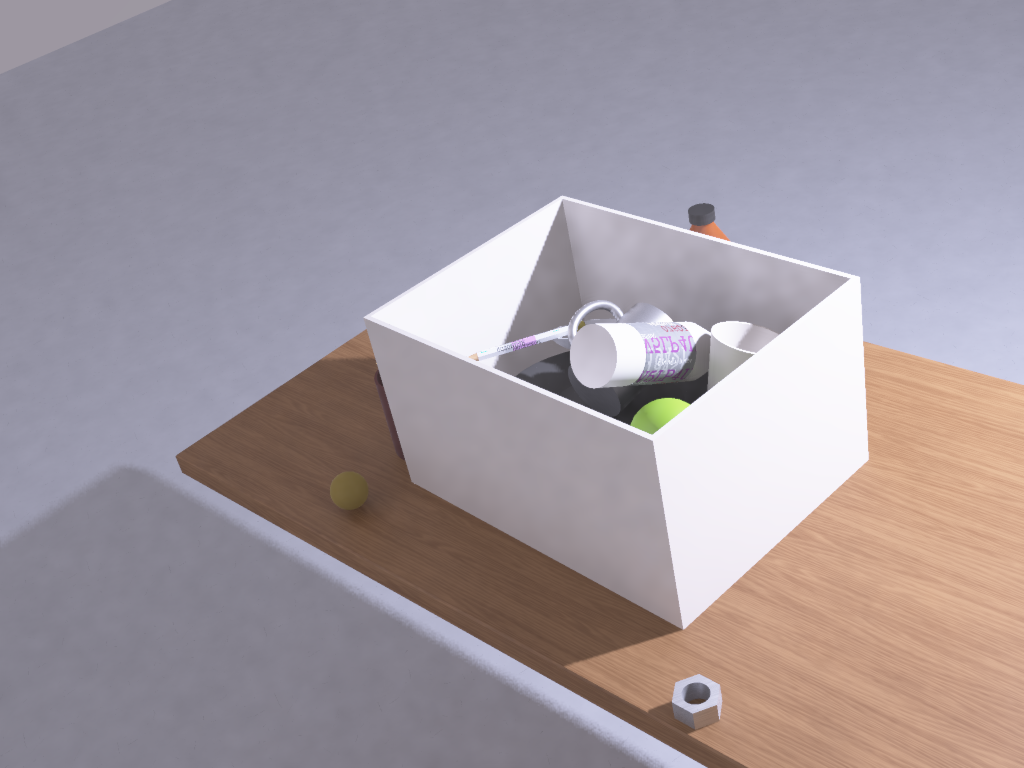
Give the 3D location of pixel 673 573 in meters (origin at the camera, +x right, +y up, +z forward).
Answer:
(0.145, -0.170, 1.159)

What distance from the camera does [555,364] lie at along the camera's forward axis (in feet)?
4.715

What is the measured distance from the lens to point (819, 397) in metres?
1.242

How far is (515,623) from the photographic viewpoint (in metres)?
1.245

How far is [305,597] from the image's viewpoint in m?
2.319

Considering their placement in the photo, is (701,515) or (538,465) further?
(538,465)

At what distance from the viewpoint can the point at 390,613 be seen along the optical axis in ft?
7.354

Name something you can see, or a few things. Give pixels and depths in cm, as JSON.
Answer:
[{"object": "nut", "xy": [699, 711], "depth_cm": 108.8}, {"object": "bottle", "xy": [639, 353], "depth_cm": 120.3}]

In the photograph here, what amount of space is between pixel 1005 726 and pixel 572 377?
525 millimetres

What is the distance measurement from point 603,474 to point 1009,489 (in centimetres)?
42.1

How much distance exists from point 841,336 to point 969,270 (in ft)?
5.612

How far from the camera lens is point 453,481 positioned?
4.553 ft

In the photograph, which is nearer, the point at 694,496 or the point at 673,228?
the point at 694,496

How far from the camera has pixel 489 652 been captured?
2118mm

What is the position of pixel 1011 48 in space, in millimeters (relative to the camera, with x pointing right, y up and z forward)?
(1438, 966, 3727)

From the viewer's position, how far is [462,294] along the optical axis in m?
1.426

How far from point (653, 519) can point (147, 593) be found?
1.532 metres
